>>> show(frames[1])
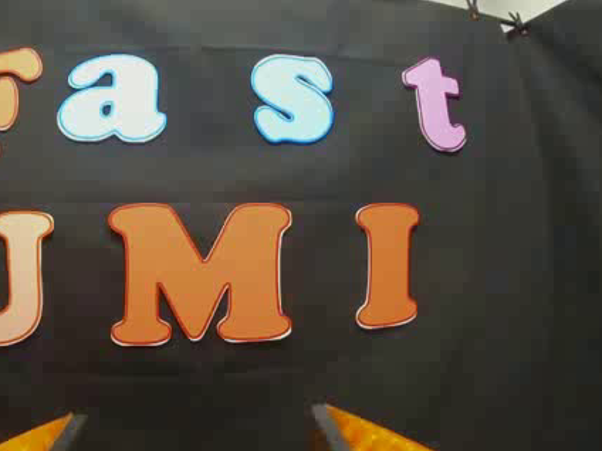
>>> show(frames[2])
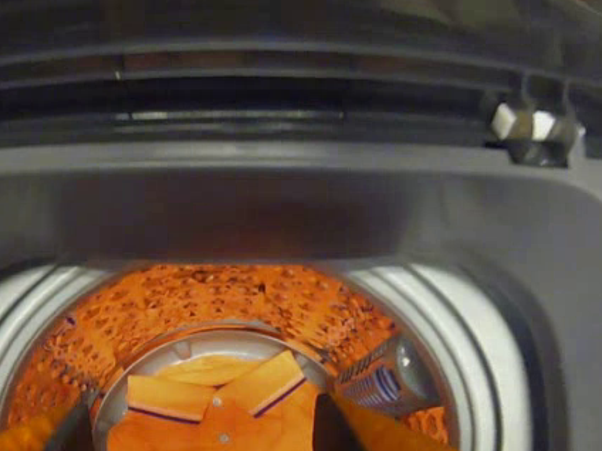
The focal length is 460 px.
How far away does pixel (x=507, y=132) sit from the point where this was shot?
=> 16.4 centimetres
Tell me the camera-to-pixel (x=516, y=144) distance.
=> 16.6 centimetres
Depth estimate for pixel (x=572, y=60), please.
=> 14.9 centimetres
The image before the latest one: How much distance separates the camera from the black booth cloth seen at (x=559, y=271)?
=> 123.8 centimetres
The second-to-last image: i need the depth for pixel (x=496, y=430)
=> 113.1 centimetres
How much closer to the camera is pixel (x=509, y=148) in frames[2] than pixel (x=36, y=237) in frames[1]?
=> 63.8 centimetres
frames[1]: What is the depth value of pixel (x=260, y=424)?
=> 92.4 centimetres
